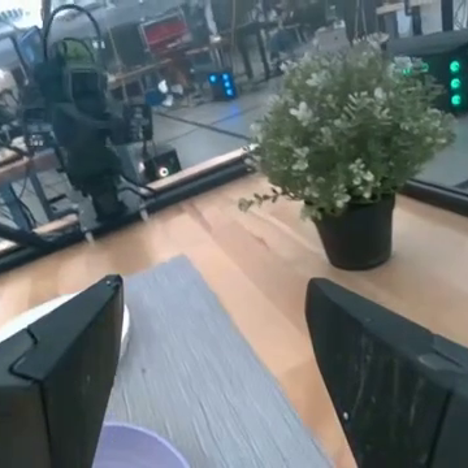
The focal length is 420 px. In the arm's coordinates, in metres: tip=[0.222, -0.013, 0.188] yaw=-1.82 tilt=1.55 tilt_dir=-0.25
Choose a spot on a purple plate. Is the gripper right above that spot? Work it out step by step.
Purple plate: at (133, 447)
Going straight down, the gripper lands: below the image
Error right in the image ≈ -0.109 m
Error up in the image ≈ 0.140 m
Image right, in the arm's axes = (cos(yaw), sin(yaw)) = (cos(-1.82), sin(-1.82)) = (-0.247, -0.969)
Image up, in the arm's axes = (-sin(yaw), cos(yaw)) = (0.969, -0.247)
Move = error right × image right + error up × image up = -0.109 × (-0.247, -0.969) + 0.140 × (0.969, -0.247) = (0.163, 0.071) m
Goal = tip + move = (0.222, -0.013) + (0.163, 0.071) = (0.385, 0.058) m
Length of the move = √(0.163² + 0.071²) = 0.178 m
Lined up (within 0.02 m)? 0.178 ≥ 0.02, so no
